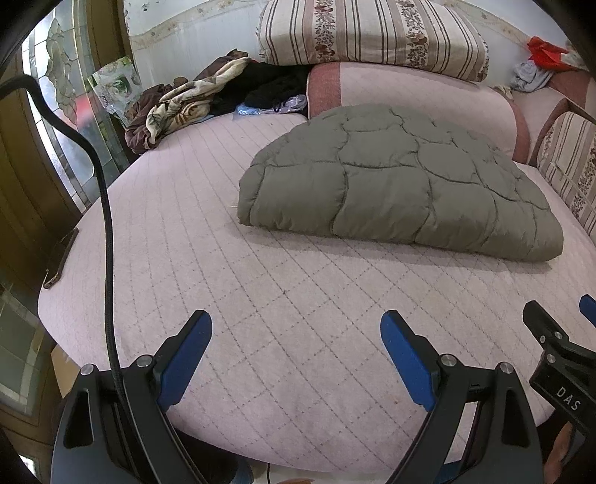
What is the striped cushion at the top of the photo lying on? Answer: A pink cushion with red ends
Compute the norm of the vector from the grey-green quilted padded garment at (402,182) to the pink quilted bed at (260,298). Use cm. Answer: About 19.4cm
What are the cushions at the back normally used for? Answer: They are used for leaning or resting against comfortably.
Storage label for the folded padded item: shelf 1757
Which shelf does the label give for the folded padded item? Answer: Shelf 1757
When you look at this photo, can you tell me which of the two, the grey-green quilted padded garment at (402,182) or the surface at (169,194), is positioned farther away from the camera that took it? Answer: The surface at (169,194)
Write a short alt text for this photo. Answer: A gripper's view of a pale pink quilted surface with a folded padded item, cushions and a pile of clothes.
